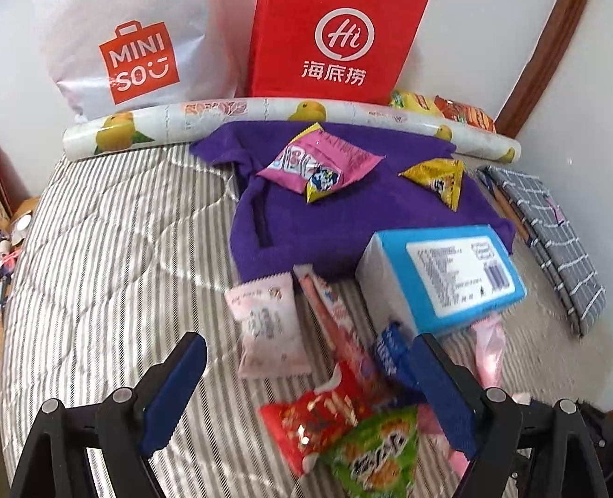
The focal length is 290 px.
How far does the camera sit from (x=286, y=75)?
0.35 metres

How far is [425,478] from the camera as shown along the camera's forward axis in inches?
6.15

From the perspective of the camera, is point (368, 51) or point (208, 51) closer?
point (208, 51)

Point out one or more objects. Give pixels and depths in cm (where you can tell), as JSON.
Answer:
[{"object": "white plastic bag", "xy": [128, 28]}, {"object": "red packet", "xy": [318, 419], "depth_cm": 15.6}, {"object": "purple towel", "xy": [341, 224], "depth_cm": 29.2}, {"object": "red paper bag", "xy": [337, 24], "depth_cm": 29.2}, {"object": "yellow triangular packet", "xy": [437, 175], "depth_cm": 33.7}, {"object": "long red-and-white stick pack", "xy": [337, 321], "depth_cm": 19.2}]

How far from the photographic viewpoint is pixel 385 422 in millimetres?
147

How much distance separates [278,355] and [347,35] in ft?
1.29

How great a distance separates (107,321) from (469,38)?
76.9cm

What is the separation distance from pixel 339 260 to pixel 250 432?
0.495 ft

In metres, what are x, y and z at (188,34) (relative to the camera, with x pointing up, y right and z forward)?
(0.246, -0.134, 0.237)

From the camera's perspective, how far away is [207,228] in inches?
10.31

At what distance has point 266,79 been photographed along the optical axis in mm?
349

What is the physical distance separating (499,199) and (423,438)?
16.29 inches

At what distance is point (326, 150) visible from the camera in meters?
0.28

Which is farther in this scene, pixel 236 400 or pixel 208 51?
pixel 208 51

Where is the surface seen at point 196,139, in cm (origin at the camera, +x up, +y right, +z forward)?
(14.0, -13.9, 32.4)

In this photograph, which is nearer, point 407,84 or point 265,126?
point 265,126

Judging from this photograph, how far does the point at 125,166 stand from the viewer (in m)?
0.29

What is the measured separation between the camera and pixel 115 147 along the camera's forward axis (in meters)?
0.28
